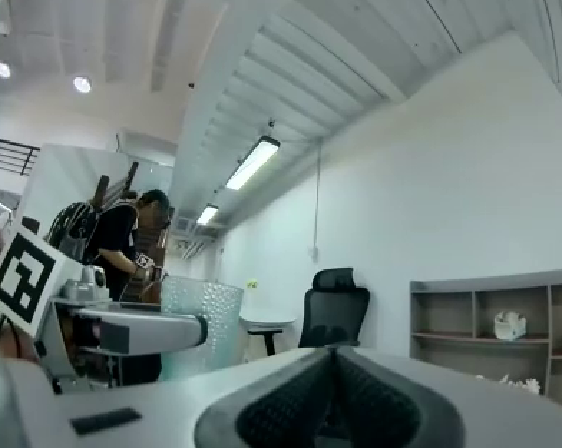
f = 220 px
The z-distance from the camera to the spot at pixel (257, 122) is 225 cm.
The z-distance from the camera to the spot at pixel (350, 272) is 135 cm.
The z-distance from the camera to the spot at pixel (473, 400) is 3 cm.
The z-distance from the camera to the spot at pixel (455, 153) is 96 cm.
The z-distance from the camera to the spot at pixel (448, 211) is 94 cm.
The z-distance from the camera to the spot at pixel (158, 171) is 540 cm.
